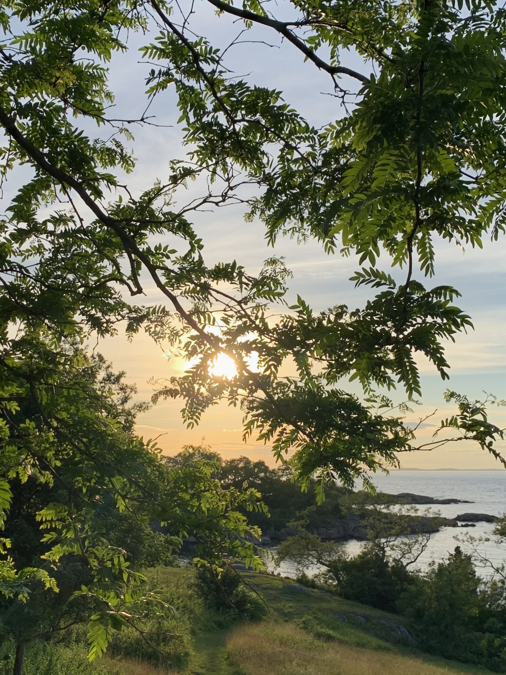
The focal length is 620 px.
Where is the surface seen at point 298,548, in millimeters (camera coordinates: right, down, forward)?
(2977, 14289, 42169)

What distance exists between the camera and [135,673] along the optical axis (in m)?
17.1

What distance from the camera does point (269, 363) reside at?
3.26 meters

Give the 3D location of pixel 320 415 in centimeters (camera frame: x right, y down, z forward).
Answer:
(32, 38, 302)

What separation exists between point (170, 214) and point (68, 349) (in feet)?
5.07

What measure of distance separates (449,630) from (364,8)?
35440 millimetres

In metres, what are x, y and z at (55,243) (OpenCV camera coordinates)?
(-1.44, -0.68, 4.43)

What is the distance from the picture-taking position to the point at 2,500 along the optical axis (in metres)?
4.69

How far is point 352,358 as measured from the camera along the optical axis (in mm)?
2770

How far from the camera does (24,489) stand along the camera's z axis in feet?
39.8

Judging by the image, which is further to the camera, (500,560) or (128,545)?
(500,560)

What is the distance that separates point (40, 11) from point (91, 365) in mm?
3301

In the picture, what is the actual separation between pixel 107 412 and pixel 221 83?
266 cm

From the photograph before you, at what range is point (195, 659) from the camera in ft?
69.1

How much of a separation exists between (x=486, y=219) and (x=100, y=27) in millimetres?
3198

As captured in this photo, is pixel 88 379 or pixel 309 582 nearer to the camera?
pixel 88 379

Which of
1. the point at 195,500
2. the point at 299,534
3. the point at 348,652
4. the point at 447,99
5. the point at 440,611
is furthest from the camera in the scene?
the point at 299,534

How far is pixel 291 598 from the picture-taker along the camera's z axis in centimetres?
3560

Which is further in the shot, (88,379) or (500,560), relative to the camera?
(500,560)

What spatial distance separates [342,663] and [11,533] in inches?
606

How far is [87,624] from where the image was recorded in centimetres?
1224

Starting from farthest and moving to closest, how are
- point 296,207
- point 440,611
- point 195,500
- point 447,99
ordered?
point 440,611
point 195,500
point 296,207
point 447,99

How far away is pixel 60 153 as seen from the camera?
4408mm
